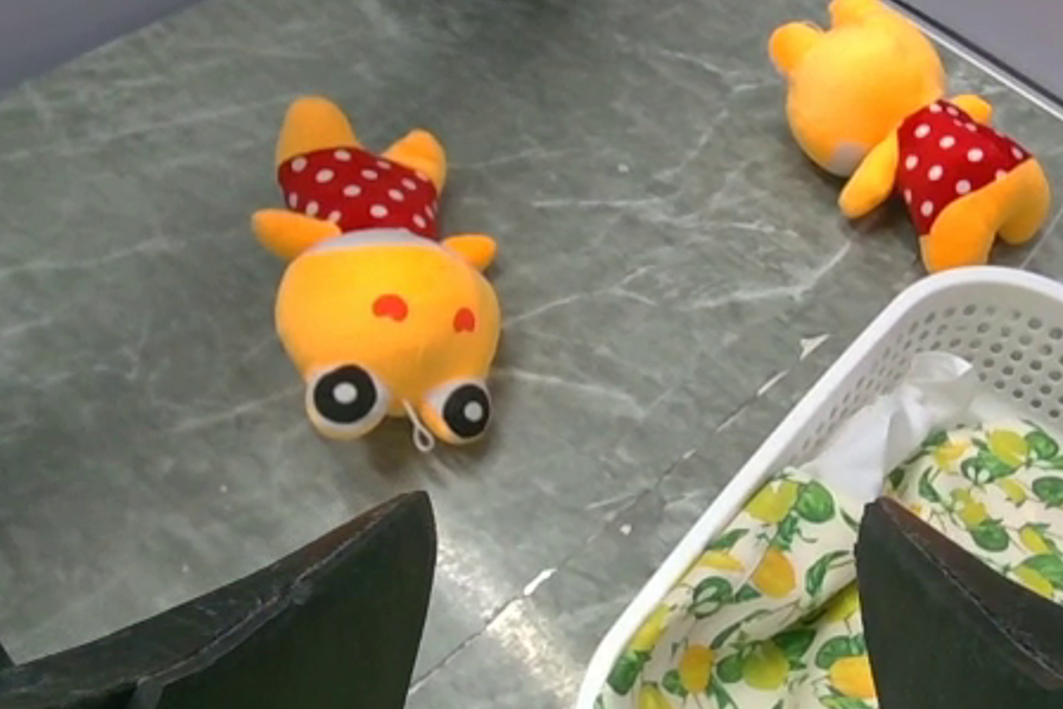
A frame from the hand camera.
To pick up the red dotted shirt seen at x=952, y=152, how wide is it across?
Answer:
6.1 centimetres
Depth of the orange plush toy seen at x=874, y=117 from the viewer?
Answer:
56.9 centimetres
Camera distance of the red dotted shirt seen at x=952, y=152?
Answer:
54.6 centimetres
